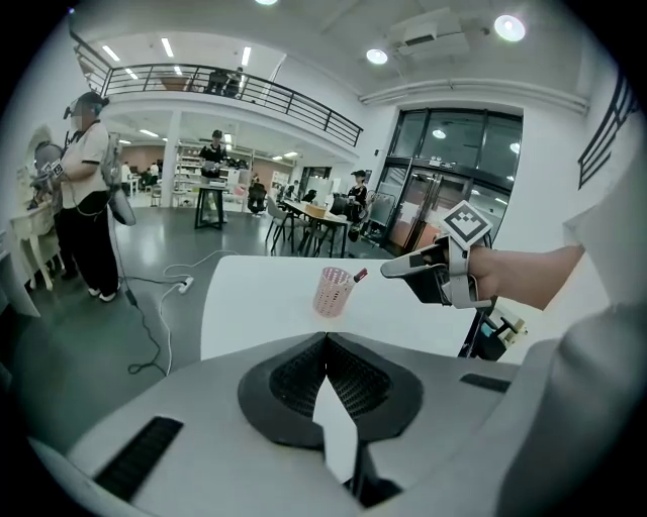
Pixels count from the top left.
(1) Not the pixel distance, the real one: how far is the point at 428,239 from the holder at 331,293, in m?
Solution: The distance of the point at 428,239 from the holder at 331,293 is about 4.0 m.
(2) ok so the point at 251,248 and the holder at 331,293, which one is further away from the camera in this shot
Solution: Between the holder at 331,293 and the point at 251,248, the one that lies farther from the camera is the point at 251,248.
(3) Estimate, in the real 3D scene, the distance from the point at 213,271 to the point at 201,200. (in m)
Solution: The point at 213,271 and the point at 201,200 are 1.8 m apart.
(4) In this image, is the point at 188,237 over 3 m away from the camera? Return a boolean.
Solution: False
(5) Distance, the point at 188,237 to the point at 251,248, in m?
Solution: The distance separating the point at 188,237 and the point at 251,248 is roughly 1.0 m.
(6) How much distance separates the camera from the point at 428,239, in m?
Solution: The point at 428,239 appears at a camera distance of 3.4 m.
(7) i need the depth for the point at 201,200
(in m)
Solution: The distance between the lens and the point at 201,200 is 2.2 m.
